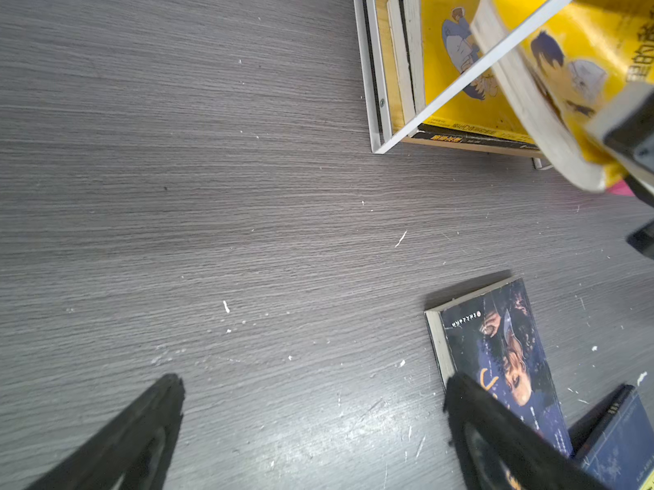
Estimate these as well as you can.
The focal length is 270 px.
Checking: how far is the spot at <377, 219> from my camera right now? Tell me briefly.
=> It's roughly 28.9 cm from the lens.
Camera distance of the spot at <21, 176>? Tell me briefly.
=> I'd say 17.7 cm.
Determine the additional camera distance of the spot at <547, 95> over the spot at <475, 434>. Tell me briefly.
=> Looks like 9.7 cm.
